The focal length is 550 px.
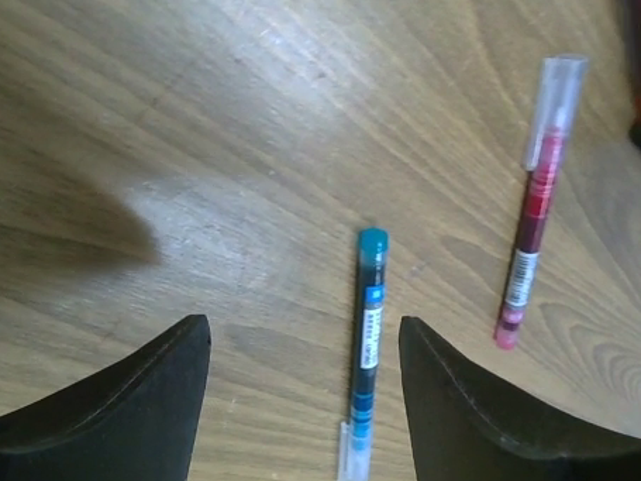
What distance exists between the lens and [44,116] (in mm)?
130

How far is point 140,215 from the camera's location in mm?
153

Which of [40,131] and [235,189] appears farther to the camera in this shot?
[235,189]

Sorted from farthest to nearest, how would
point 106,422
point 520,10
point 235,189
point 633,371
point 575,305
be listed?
point 633,371, point 575,305, point 520,10, point 235,189, point 106,422

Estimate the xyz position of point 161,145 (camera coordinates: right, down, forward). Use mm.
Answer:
(-42, -25, 147)

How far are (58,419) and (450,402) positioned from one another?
0.06m

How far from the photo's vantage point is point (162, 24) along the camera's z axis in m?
0.13

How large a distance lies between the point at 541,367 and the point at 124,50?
0.935 feet

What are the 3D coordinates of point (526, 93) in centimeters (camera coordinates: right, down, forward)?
(7.6, -5.4, 20.5)

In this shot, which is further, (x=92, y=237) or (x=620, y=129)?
(x=620, y=129)

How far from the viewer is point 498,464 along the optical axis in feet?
0.21

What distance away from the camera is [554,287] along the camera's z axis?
28.3cm

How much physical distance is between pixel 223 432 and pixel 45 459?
0.511 ft

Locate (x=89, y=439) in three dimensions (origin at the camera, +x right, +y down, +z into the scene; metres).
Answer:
(-0.032, 0.027, 0.075)

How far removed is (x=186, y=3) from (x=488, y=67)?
4.17 inches

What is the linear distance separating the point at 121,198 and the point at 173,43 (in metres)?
0.04

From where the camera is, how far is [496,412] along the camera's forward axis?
82 mm

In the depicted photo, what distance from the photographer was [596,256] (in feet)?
0.95

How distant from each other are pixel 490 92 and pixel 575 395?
25.7cm

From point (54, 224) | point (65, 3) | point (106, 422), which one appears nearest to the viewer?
point (106, 422)

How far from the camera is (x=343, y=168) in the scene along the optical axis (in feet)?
0.59

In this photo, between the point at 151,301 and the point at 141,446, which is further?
the point at 151,301

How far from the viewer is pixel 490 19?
0.18 metres
